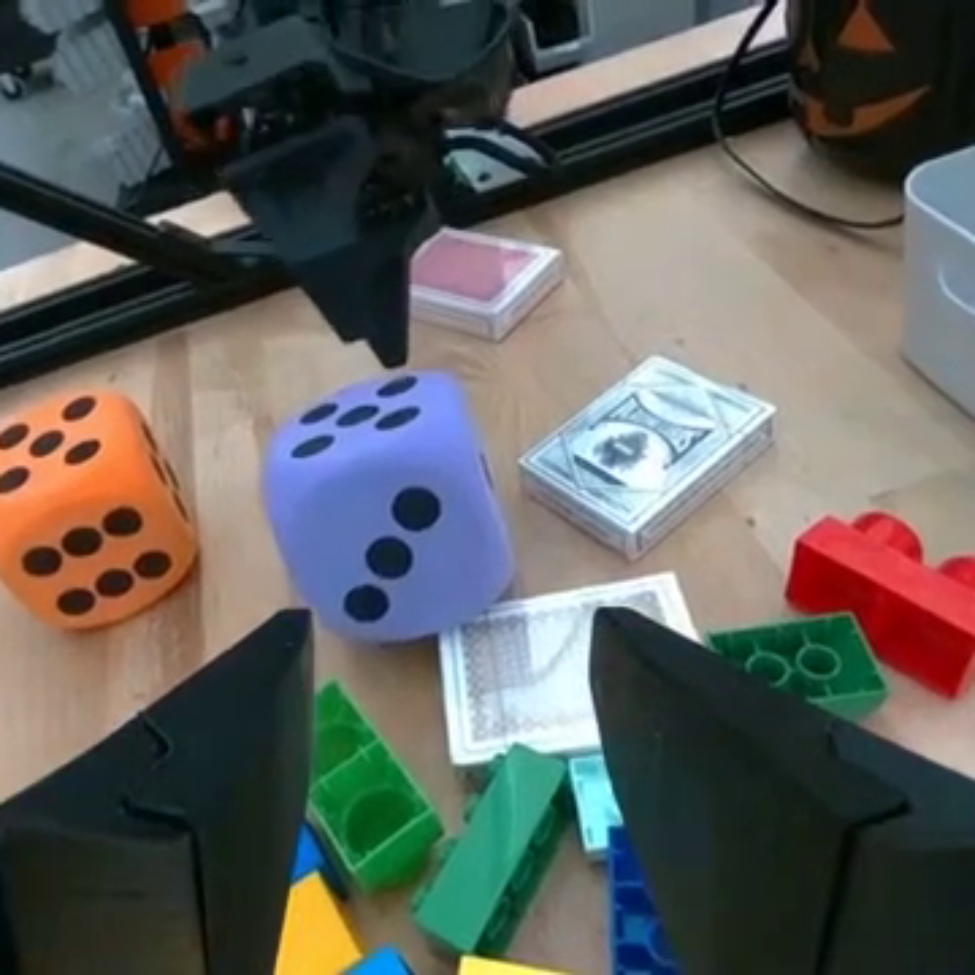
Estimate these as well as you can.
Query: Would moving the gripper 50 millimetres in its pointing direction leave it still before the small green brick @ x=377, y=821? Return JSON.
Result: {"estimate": true}
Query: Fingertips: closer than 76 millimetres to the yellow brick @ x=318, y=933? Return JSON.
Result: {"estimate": false}
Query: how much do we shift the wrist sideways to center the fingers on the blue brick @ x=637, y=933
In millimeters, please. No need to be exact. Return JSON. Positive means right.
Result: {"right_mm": 65}
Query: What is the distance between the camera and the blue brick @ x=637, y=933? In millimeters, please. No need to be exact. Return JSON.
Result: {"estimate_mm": 243}
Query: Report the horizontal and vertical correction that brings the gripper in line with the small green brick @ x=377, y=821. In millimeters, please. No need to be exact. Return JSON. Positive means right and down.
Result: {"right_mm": -8, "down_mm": 138}
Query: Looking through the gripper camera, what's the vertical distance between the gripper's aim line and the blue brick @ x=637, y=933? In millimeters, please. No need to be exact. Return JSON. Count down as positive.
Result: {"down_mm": 145}
